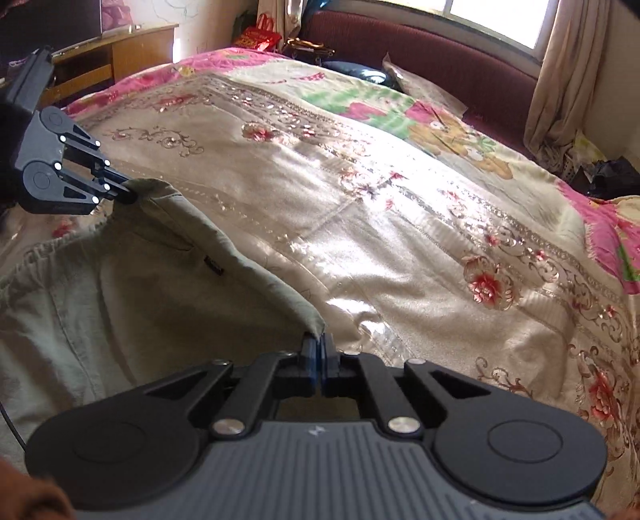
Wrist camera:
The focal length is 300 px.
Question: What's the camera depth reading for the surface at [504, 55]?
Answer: 1.169 metres

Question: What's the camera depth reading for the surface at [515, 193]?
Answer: 0.506 metres

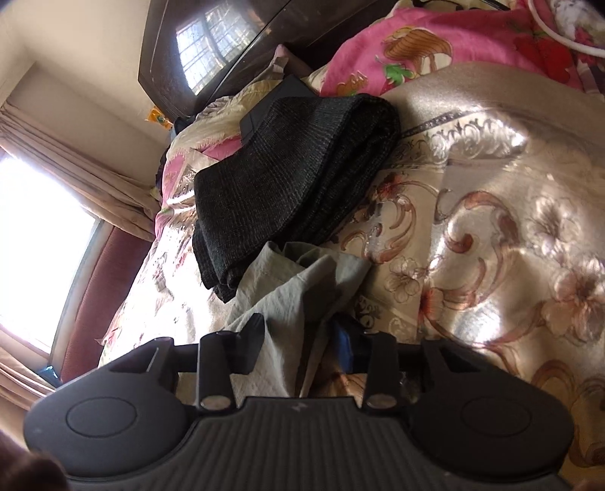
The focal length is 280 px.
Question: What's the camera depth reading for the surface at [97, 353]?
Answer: 1.755 metres

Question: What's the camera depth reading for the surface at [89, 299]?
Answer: 1.768 metres

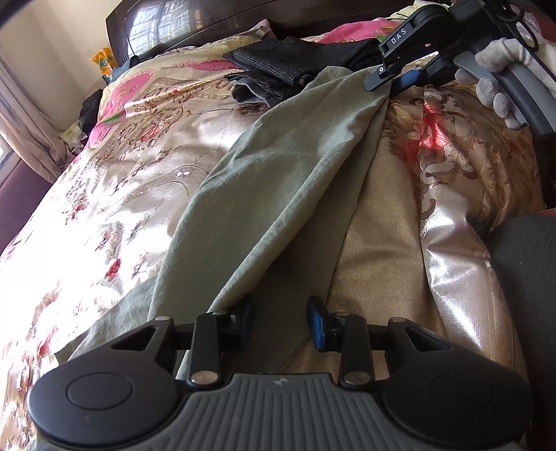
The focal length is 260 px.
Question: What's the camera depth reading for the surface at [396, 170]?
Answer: 0.197 metres

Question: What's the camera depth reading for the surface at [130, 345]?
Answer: 0.073 metres

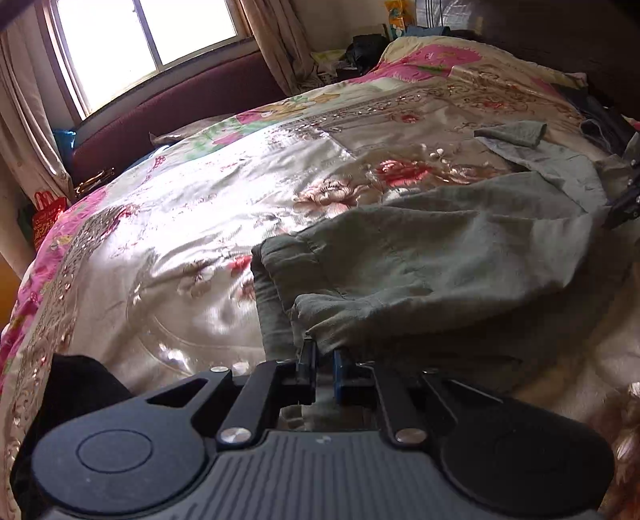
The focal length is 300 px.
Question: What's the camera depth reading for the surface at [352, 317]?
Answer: 0.146 metres

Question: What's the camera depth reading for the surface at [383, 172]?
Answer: 0.413 metres

